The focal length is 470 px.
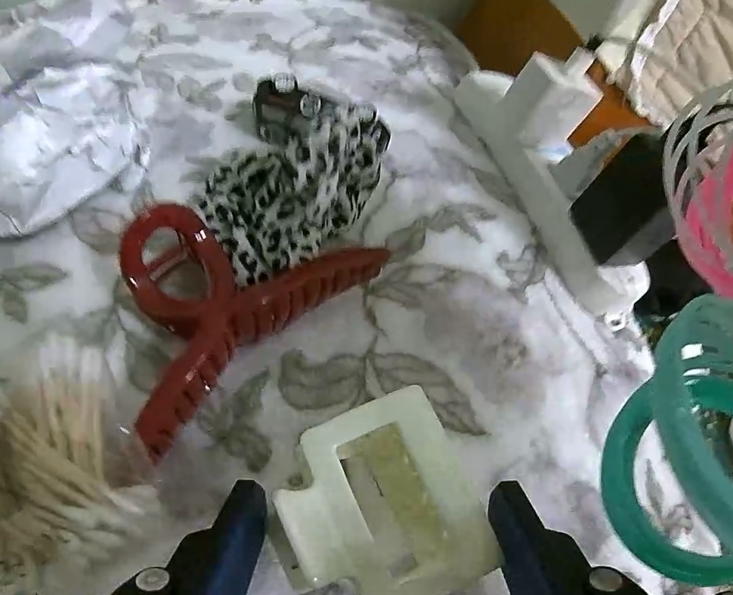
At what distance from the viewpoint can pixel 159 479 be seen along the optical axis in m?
0.132

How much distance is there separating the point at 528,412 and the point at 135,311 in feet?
0.545

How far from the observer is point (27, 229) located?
0.488 feet

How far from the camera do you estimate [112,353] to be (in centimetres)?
15.0

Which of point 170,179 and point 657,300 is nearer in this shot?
point 170,179

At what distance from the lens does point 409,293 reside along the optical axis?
0.663 ft

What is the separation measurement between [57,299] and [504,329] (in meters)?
0.194

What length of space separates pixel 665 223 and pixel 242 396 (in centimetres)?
20.6

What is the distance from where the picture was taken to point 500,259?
23.3 cm

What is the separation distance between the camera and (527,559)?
0.081 metres

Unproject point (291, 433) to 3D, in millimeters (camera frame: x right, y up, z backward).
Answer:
(-26, -46, -154)

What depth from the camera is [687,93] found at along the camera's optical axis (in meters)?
0.265

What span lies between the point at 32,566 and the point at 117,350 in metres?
0.085

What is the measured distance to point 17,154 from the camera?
0.132 meters

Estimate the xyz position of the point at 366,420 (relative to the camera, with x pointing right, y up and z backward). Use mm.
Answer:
(0, -31, -113)

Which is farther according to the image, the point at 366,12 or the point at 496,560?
the point at 366,12

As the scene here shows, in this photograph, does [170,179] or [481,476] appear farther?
[170,179]

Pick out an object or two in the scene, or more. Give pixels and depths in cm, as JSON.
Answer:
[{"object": "white power strip", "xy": [536, 161], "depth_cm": 25.5}, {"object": "small black clip", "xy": [282, 106], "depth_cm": 21.7}, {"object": "leopard scrunchie", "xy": [293, 200], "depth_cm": 15.6}, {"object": "floral cloth", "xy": [452, 321], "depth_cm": 20.1}]
